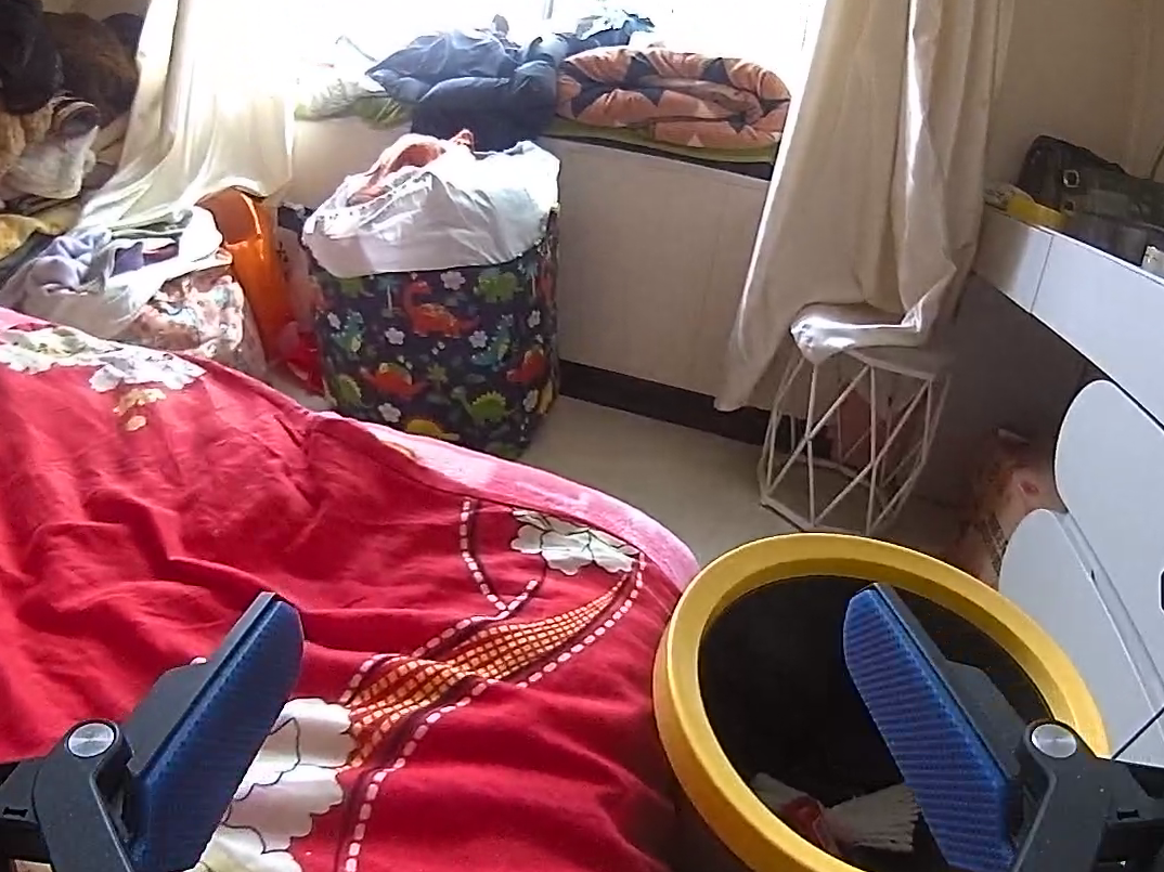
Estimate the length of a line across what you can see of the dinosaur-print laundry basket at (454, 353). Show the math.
Real span ≈ 50.4 cm
Opposite edges: (318, 335), (556, 333)
Apparent span = √((556 − 318)² + (335 − 333)²) = 238 px
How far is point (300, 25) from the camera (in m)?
1.56
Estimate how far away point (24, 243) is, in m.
1.17
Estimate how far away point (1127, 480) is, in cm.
55.0
